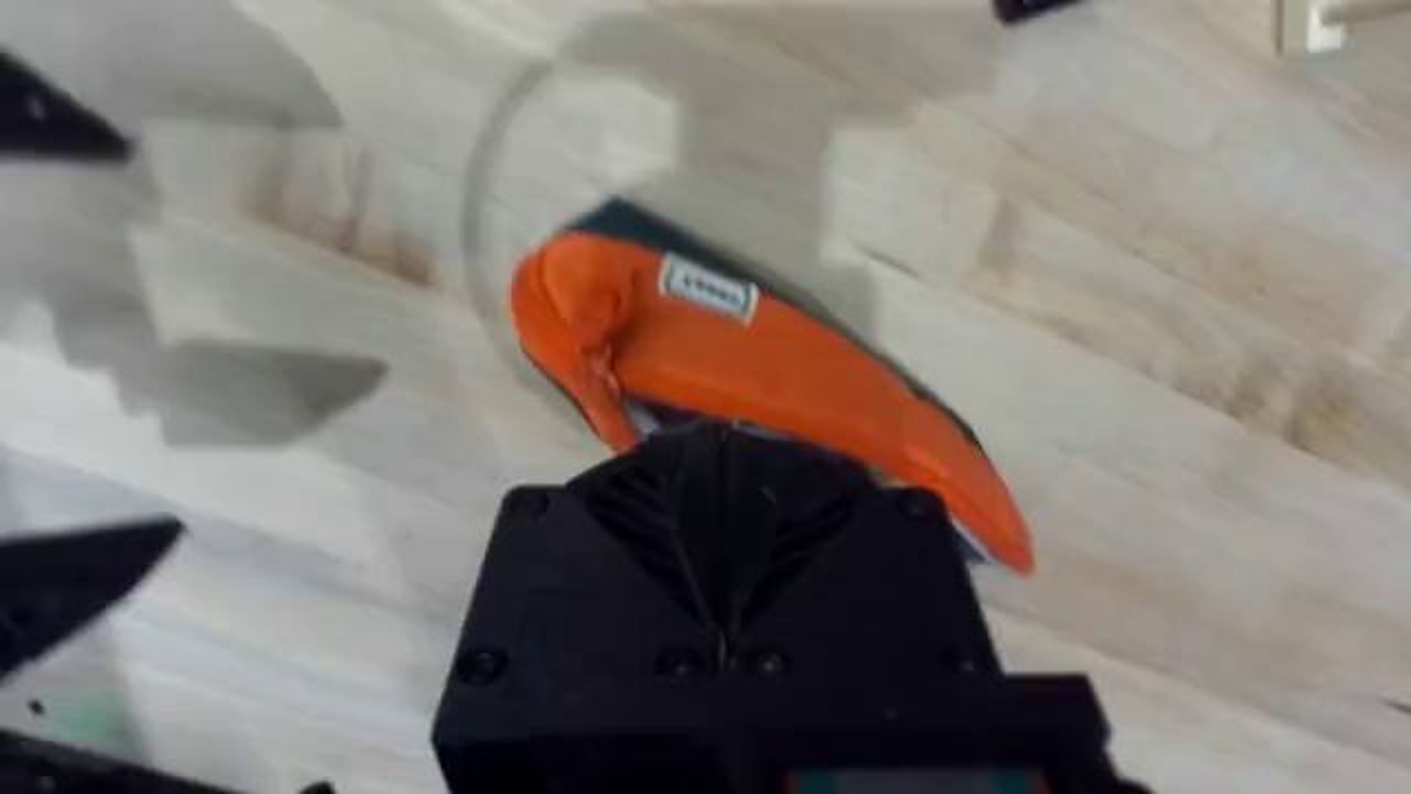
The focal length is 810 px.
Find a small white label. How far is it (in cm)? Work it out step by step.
Position in the image: (697, 285)
Edges: (663, 271), (756, 306)
Apparent span = sqrt((756 - 663)^2 + (306 - 271)^2) = 99 px
Physical span ≈ 3.7 cm
Depth = focal length * physical span / apparent span = 810 * 3.7 / 99 = 30.3 cm
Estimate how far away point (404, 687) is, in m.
0.398
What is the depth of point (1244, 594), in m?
0.414
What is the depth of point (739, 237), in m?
0.340
